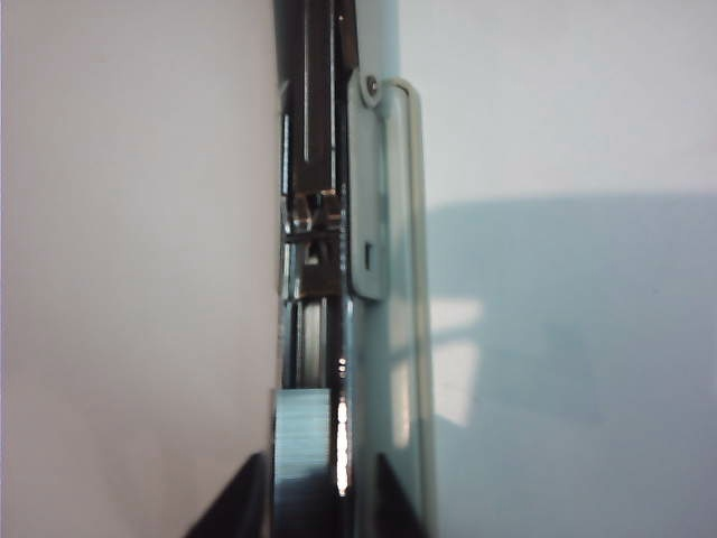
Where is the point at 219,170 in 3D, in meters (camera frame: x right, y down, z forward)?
(-0.044, -0.029, 0.155)

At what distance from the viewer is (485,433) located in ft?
0.40

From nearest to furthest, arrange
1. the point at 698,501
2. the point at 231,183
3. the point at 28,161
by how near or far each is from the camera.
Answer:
1. the point at 698,501
2. the point at 231,183
3. the point at 28,161

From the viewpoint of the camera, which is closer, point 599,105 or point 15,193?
point 599,105

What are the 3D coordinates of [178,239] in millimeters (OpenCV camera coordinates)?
(-57, -9, 156)

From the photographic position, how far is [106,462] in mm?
155

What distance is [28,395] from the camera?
16.7 centimetres

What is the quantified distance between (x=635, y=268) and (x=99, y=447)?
158 millimetres

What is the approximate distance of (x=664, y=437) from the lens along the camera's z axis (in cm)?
11.1

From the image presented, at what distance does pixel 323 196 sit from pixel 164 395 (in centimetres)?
8.4

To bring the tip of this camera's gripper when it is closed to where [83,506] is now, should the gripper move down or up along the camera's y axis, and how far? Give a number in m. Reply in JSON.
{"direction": "down", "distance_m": 0.036}

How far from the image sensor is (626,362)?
0.12 metres

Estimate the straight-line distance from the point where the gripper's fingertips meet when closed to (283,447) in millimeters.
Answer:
8

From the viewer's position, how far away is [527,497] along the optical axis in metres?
0.12

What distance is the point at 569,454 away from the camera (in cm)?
11.7

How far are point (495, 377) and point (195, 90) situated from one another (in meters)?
0.12

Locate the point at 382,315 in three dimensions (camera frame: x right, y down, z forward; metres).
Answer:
(0.004, 0.012, 0.123)

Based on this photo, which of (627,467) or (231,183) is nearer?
(627,467)

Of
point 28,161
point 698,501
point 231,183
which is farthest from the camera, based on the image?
point 28,161

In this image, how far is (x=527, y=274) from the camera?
12.4 centimetres

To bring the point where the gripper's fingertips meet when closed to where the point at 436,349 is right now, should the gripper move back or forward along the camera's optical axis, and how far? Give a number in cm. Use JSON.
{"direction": "forward", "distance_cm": 3.3}

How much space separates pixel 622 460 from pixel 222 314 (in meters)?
0.11

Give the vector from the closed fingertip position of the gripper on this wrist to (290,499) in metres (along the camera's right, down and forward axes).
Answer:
(-0.005, 0.006, 0.000)

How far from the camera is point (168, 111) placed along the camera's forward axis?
163 mm

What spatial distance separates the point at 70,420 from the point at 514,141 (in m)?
0.16

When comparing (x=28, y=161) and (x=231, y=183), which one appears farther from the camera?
(x=28, y=161)

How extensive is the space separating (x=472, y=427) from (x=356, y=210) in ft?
0.20
